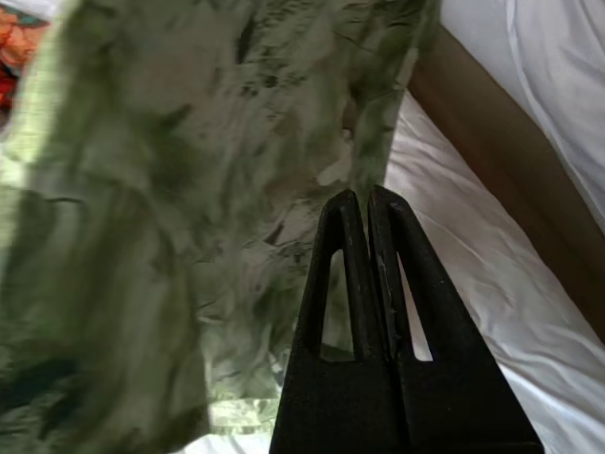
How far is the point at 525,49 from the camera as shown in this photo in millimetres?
1302

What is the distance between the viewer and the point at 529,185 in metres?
1.531

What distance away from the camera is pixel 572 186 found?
4.337 feet

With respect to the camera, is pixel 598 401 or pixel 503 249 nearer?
pixel 598 401

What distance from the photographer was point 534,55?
1277 millimetres

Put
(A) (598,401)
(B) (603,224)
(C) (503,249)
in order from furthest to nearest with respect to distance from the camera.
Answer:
(B) (603,224), (C) (503,249), (A) (598,401)

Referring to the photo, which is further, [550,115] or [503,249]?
[550,115]

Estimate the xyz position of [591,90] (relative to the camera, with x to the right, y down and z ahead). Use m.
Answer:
(0.677, -0.322, 1.173)

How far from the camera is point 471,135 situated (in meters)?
1.777

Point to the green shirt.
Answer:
(167,174)

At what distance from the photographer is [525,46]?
1.300 meters

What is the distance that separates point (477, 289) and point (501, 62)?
3.156ft

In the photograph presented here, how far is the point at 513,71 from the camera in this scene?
1.415 metres

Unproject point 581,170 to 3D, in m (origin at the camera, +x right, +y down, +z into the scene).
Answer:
(0.682, -0.139, 1.226)

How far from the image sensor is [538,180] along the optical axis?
1.473 m

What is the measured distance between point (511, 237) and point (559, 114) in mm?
596

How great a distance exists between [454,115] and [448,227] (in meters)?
1.144

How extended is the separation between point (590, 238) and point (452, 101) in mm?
720
